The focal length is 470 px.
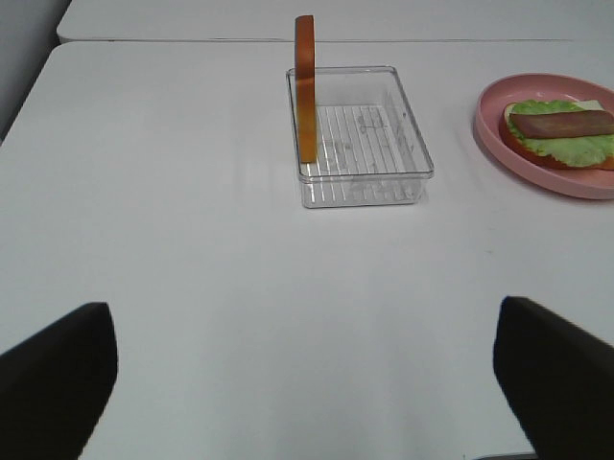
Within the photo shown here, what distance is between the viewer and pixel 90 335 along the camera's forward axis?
0.11m

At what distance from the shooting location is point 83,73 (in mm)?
617

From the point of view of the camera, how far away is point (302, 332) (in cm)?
38.6

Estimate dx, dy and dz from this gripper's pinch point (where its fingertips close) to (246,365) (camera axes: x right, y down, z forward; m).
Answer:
(-0.045, 0.089, 0.244)

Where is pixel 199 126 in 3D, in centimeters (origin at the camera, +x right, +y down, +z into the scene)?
(-12.5, -9.8, 55.8)

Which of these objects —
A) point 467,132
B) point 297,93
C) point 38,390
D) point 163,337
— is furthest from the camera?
point 467,132

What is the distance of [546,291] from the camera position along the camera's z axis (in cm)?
42.4

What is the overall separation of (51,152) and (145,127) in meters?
0.10

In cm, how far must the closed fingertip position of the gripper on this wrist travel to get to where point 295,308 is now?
28.5

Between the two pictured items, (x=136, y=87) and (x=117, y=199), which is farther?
(x=136, y=87)

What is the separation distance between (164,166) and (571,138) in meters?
0.44

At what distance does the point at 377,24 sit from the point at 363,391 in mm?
578

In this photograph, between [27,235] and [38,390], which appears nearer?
[38,390]

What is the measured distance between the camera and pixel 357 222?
1.538 feet

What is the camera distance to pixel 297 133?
1.633 ft

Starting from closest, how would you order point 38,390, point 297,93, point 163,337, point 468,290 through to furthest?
point 38,390
point 163,337
point 468,290
point 297,93

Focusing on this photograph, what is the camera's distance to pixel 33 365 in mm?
87

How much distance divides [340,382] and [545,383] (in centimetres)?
27.7

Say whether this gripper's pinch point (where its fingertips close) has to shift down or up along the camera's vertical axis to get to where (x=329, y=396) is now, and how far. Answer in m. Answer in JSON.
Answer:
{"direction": "down", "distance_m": 0.107}

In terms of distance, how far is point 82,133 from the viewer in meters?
0.54

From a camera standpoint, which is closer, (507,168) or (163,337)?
(163,337)

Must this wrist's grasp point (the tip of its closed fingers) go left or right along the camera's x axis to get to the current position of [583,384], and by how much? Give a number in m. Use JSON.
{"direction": "right", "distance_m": 0.051}

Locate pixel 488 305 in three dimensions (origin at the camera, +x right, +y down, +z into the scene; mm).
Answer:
(159, 83, 412)

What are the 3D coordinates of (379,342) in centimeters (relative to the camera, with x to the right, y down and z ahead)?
(6.0, 10.8, 38.3)

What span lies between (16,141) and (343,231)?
0.37 meters

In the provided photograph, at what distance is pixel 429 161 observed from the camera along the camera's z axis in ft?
1.52

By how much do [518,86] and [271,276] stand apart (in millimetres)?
421
